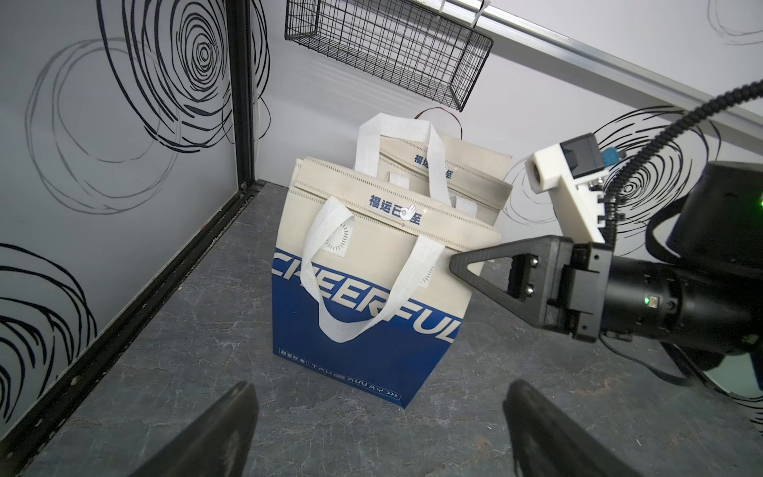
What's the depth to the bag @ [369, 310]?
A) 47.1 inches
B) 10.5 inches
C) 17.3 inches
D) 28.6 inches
B)
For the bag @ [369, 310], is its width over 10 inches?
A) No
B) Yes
A)
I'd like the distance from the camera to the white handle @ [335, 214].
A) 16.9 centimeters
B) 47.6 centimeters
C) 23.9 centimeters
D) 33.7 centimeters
C)
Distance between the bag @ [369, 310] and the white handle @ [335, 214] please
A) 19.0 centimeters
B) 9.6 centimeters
B)
